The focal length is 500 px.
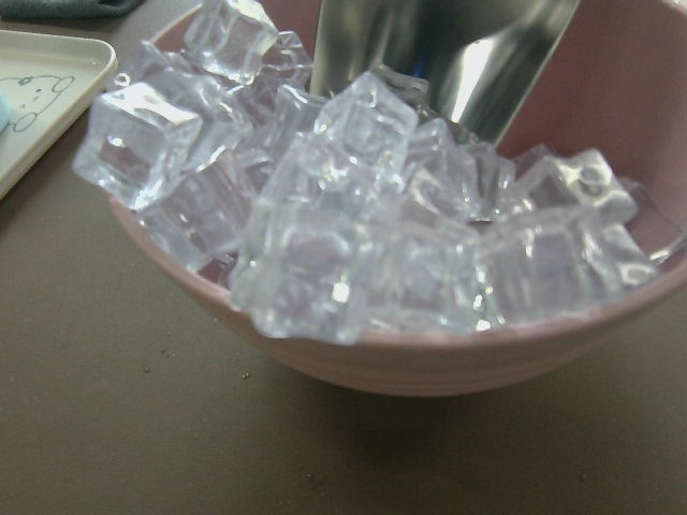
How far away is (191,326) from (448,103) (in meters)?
0.144

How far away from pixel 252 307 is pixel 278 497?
4.13 inches

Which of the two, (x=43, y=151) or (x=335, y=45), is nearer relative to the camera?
(x=335, y=45)

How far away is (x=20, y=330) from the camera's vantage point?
231mm

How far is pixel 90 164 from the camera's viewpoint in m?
0.139

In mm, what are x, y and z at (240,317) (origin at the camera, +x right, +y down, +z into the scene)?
(-23, 13, 113)

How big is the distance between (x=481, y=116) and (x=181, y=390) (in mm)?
161

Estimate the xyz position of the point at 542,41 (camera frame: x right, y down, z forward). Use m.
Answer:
(0.067, -0.074, 0.169)

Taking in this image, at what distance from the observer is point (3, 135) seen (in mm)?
314

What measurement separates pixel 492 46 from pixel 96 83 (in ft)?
0.866

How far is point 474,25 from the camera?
169mm

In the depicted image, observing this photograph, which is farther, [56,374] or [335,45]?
[56,374]

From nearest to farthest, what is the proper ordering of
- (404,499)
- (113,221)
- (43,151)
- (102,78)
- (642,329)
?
(404,499) < (642,329) < (113,221) < (43,151) < (102,78)

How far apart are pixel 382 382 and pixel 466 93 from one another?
11.2 centimetres

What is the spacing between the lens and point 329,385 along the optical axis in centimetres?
20.2

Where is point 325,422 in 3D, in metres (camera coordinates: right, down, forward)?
(-0.007, 0.063, 0.194)

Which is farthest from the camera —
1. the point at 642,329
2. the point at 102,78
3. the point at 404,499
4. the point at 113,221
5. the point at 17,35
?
the point at 17,35

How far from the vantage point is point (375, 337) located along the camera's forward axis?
105 millimetres

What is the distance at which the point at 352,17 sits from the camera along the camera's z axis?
180 millimetres

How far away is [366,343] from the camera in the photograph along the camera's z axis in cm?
10.6

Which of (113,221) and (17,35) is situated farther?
(17,35)

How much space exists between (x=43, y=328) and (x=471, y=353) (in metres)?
0.208

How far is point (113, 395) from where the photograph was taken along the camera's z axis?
0.209 metres
